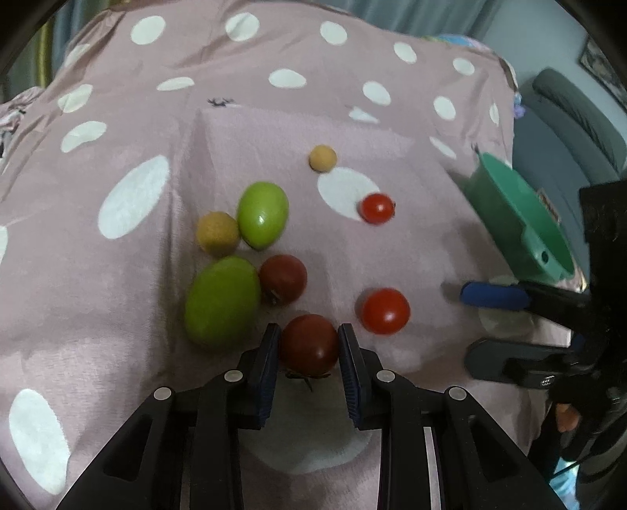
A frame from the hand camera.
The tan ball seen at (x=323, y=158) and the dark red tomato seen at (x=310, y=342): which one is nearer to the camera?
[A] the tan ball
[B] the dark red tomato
[B] the dark red tomato
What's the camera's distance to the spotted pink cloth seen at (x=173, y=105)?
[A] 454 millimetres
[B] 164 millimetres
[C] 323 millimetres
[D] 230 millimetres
[D] 230 millimetres
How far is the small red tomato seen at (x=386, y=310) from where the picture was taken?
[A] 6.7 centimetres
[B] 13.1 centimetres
[B] 13.1 centimetres
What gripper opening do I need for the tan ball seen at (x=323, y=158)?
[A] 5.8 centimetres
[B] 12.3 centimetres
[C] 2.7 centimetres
[C] 2.7 centimetres
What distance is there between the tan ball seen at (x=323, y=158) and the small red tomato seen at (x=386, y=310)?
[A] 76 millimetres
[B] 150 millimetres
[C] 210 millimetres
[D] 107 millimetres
[B] 150 millimetres
